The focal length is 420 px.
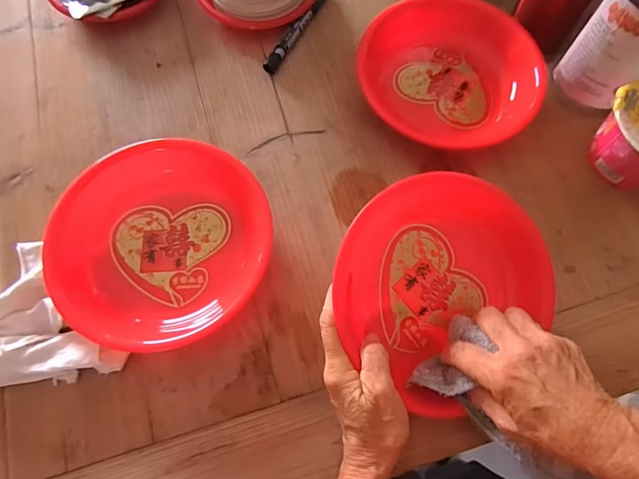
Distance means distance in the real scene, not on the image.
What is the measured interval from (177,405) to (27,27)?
1.519 feet

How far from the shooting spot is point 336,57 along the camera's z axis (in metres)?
0.47

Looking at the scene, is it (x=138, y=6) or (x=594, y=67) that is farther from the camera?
(x=138, y=6)

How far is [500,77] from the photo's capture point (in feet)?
1.45

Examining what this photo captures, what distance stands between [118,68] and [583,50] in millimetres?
489

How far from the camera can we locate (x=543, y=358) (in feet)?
0.93

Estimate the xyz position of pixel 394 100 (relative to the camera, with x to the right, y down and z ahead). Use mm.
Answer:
(80, -148, 436)

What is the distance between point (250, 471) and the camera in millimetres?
351

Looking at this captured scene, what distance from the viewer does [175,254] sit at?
0.40 meters

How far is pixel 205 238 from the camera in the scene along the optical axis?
0.41 m

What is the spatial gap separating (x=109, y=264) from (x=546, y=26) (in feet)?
1.66

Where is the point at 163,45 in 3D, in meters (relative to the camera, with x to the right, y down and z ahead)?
(-0.178, -0.224, 0.488)

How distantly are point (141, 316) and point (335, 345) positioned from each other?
0.17 metres

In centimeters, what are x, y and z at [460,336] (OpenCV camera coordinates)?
(11.4, 7.8, 33.1)

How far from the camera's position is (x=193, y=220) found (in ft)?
1.36

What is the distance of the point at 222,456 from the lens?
355 millimetres

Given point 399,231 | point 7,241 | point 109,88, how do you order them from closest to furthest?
point 399,231
point 7,241
point 109,88

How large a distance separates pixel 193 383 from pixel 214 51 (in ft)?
1.17

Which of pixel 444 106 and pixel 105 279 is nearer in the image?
pixel 105 279

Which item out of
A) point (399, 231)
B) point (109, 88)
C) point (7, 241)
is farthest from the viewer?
point (109, 88)

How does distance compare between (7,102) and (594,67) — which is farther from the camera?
(7,102)

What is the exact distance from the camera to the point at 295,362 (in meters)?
0.38

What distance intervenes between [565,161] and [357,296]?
0.27m
